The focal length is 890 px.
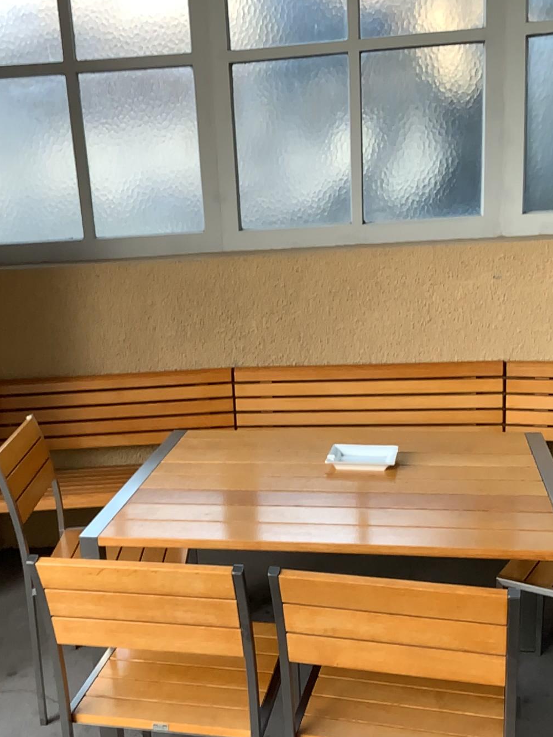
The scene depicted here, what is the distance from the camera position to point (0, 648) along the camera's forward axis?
9.98 ft

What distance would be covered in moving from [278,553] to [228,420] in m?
1.64

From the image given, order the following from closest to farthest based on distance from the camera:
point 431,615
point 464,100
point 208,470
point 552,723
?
1. point 431,615
2. point 552,723
3. point 208,470
4. point 464,100

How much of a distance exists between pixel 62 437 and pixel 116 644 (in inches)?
78.9

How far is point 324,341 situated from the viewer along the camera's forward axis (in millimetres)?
3651

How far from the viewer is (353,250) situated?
3.60 m

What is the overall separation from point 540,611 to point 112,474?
1.95 meters

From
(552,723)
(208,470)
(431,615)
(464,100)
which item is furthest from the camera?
(464,100)

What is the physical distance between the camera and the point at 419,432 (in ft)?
10.1

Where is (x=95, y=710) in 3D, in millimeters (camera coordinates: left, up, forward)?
(405, -769, 1944)

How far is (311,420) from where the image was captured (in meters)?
3.60

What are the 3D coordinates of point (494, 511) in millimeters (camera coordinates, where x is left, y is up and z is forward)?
(-541, -357, 2221)

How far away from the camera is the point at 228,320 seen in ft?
12.1

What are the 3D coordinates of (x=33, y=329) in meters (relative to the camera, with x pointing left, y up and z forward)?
(1.01, 0.16, 3.66)

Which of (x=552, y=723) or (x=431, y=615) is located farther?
(x=552, y=723)

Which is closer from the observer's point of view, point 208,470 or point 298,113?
point 208,470

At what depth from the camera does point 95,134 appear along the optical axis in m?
3.69

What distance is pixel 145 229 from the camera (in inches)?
149

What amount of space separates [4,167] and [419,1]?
1.79 m

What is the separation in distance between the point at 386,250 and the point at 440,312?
0.33m

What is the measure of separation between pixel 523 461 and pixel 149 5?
233 centimetres

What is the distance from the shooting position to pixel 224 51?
3588 mm
